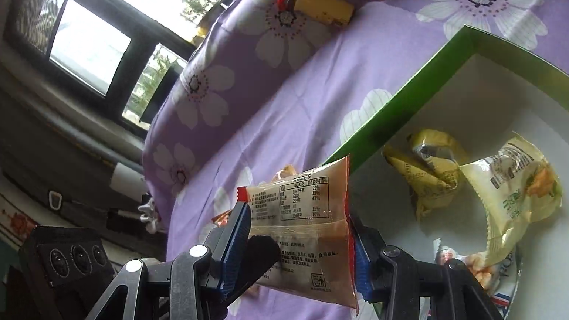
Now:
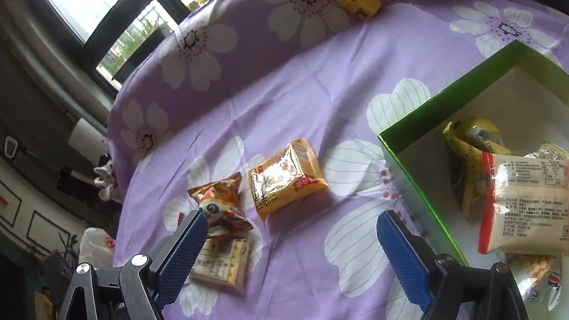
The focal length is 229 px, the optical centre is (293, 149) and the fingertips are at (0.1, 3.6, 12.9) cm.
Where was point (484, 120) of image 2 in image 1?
[433, 132]
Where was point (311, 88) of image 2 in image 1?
[298, 112]
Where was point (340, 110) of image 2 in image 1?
[316, 133]
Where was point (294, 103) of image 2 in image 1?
[286, 130]
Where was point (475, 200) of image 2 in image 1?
[425, 213]
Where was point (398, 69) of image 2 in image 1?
[366, 80]
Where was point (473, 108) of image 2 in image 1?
[428, 113]
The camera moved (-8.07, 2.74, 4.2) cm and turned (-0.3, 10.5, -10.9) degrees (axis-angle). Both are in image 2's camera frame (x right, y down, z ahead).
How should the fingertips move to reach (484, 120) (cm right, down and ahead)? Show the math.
Same point in image 1: (433, 132)
Lens distortion: too large to triangulate
Depth by eye ≈ 13.9 cm
Right of the camera ≈ 15.9 cm
Down from the camera ≈ -2.4 cm
Offset = (right, down, depth) − fingertips = (15.9, -2.4, 13.9) − (0.1, 3.6, 12.9) = (15.8, -6.0, 1.0) cm
Between the fingers? no
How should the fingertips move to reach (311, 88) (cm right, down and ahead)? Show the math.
Same point in image 1: (298, 112)
Lens distortion: small
Corrected for the turn = (298, 112) rotated by (0.3, -10.5, 10.9) degrees = (263, 108)
Shift in x = 263 − 311 = -48 px
Pixels from centre = 263 − 293 = -30 px
Depth = (focal length × move right − pixels from centre × move ahead) ÷ shift = (229 × (-8.07) − (-30) × 4.2) ÷ (-48) = (-1848.03 − (-126)) ÷ (-48) = -1722.03 ÷ (-48) = 35.9 cm
Right of the camera ≈ 2.9 cm
Down from the camera ≈ -9.9 cm
Offset = (right, down, depth) − fingertips = (2.9, -9.9, 35.9) − (0.1, 3.6, 12.9) = (2.8, -13.5, 23.0) cm
Between the fingers? no
